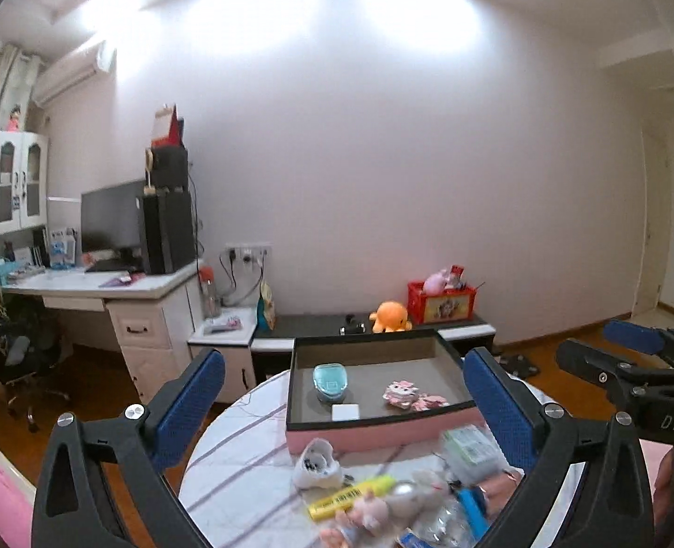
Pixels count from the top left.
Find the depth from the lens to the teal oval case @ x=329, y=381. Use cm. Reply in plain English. About 42.8 cm from the camera.
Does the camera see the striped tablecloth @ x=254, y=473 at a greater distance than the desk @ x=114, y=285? no
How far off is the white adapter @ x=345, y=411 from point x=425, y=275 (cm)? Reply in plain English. That's roughly 129.3 cm.
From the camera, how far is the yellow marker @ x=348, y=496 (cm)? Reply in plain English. Roughly 24.6 cm.
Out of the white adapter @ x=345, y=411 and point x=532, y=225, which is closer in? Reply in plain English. The white adapter @ x=345, y=411, by the look of it.
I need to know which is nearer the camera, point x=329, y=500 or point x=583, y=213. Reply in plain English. Point x=329, y=500.
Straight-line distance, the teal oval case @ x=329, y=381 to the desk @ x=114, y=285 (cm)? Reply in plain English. 109.3 cm
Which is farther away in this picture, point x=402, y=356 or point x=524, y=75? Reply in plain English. Point x=524, y=75 is the farther one.
